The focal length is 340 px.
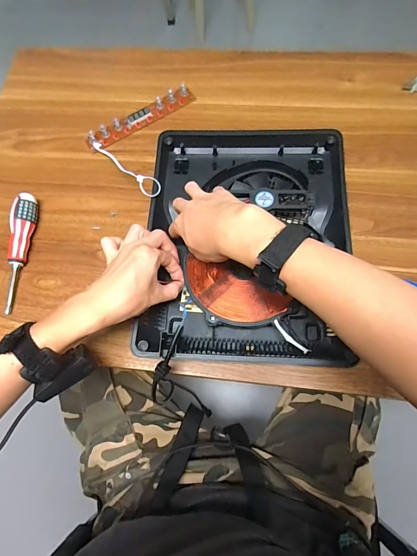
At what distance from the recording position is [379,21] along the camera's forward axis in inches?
70.38

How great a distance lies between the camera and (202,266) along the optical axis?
1.461 feet

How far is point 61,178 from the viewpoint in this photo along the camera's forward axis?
57.9 cm

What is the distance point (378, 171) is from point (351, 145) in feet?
0.207

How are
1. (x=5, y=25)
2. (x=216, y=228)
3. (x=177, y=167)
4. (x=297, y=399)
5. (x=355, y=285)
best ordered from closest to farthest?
(x=355, y=285) < (x=216, y=228) < (x=177, y=167) < (x=297, y=399) < (x=5, y=25)

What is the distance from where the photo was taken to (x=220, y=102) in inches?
24.47

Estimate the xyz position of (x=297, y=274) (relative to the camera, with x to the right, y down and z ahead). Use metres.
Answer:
(0.077, -0.003, 0.293)

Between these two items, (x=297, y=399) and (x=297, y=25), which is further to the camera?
(x=297, y=25)

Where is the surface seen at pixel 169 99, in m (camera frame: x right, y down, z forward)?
(-0.070, -0.320, 0.616)

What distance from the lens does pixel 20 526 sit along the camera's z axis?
1070mm

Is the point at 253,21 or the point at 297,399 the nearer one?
the point at 297,399

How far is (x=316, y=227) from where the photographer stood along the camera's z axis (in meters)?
0.494

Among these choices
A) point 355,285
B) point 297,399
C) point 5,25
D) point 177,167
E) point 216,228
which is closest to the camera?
point 355,285

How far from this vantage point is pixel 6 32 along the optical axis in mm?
1774

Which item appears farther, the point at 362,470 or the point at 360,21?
the point at 360,21

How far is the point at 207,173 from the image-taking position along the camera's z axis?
52.7cm

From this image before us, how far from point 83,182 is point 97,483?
502 mm

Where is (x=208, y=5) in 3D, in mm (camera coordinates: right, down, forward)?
(-2, -1497, 1886)

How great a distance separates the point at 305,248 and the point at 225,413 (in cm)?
98.6

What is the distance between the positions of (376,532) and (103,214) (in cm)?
73.7

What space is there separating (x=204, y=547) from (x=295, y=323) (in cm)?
25.9

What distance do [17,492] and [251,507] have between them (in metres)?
0.978

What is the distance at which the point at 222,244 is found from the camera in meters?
0.338
